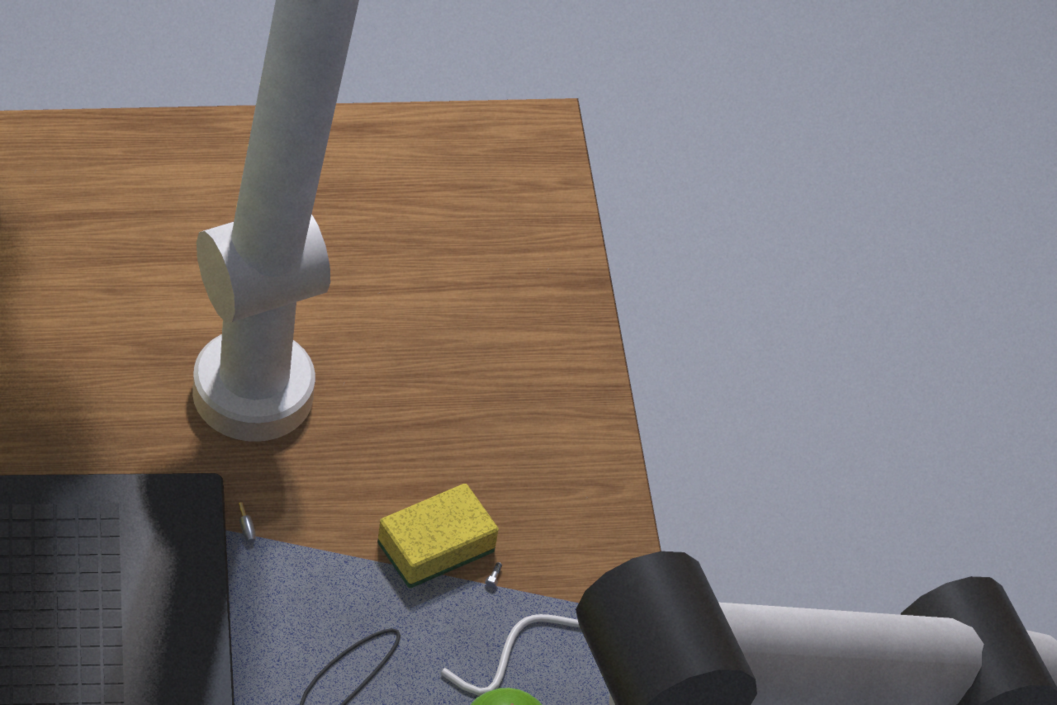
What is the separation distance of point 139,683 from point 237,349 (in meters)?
0.316

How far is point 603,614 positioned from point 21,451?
81.2cm

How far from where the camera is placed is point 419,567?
310.3 cm

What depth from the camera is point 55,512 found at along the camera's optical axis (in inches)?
122.78

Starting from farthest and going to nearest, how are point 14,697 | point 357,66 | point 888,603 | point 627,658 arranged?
1. point 357,66
2. point 888,603
3. point 14,697
4. point 627,658

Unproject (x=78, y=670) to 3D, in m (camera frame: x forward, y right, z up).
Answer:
(3.019, -0.379, -0.268)

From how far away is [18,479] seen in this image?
3136 millimetres

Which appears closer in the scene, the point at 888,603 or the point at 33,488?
the point at 33,488

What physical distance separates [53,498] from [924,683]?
840 mm

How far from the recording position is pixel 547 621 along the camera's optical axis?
10.211 ft

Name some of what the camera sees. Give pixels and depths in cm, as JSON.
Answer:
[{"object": "plug", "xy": [247, 525], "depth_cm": 313.3}]

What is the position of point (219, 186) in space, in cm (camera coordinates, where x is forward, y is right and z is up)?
(339.0, -29.2, 15.7)

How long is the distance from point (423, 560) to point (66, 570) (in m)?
0.307

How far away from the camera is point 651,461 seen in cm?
400.9

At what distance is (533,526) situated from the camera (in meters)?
3.180

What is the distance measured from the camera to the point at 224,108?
11.325 ft

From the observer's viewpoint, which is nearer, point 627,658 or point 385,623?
point 627,658

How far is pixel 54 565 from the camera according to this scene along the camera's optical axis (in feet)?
10.117
